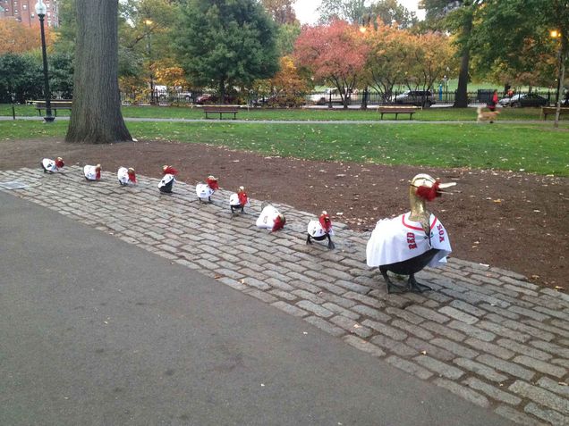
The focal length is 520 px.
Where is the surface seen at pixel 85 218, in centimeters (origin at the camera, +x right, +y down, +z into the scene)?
(-285, 8, 750)

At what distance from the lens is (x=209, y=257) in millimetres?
5949

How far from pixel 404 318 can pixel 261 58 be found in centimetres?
3105

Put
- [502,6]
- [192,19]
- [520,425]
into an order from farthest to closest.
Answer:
1. [192,19]
2. [502,6]
3. [520,425]

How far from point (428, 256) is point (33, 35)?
209 ft

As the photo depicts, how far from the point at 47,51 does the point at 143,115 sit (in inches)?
1032

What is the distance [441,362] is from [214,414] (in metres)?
1.69

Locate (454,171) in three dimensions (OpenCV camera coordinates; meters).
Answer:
(3.57, -0.88, 10.98)

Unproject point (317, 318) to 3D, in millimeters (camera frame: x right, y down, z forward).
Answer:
(278, 900, 4465)

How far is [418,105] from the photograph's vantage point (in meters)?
41.1

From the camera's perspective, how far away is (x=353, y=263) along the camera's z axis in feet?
18.9

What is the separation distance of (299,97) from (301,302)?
34.3 m

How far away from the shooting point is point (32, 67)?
3512cm

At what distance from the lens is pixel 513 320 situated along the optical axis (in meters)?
4.46

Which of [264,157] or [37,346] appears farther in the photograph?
[264,157]

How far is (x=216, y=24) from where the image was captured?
33562 mm

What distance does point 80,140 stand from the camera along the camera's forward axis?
14344mm

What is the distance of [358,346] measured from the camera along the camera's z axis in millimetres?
3992

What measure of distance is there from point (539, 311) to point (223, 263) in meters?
3.17

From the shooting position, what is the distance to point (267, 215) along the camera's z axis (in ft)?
22.1

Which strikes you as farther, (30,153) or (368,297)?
(30,153)

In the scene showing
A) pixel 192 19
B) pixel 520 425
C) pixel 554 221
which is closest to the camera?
pixel 520 425
